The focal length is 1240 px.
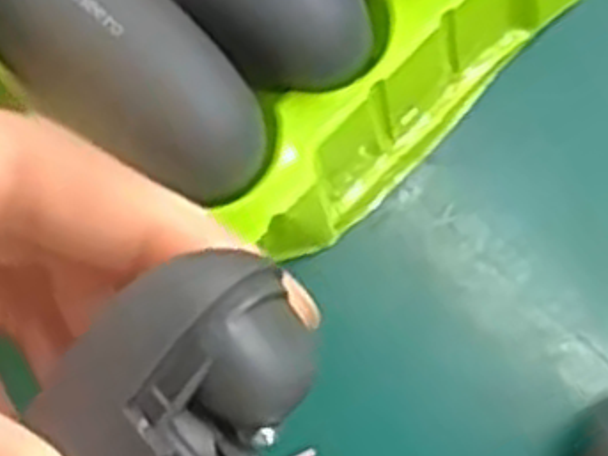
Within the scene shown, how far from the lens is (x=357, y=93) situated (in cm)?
23.0

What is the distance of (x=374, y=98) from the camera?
0.231 metres

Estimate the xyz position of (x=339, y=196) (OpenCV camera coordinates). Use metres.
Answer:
(0.007, -0.006, 0.244)

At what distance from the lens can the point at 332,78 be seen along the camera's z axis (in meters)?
0.229

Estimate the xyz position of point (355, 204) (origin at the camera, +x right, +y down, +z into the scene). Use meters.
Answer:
(0.010, -0.005, 0.249)

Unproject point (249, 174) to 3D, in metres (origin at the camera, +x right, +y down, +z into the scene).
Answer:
(-0.010, -0.010, 0.220)

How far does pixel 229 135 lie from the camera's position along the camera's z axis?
21.5 centimetres

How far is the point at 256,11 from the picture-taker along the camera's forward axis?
22.0cm

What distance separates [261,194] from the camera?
0.220 meters

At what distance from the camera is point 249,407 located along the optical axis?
0.516 ft

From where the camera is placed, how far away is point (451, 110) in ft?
0.833

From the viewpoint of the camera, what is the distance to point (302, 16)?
8.73 inches
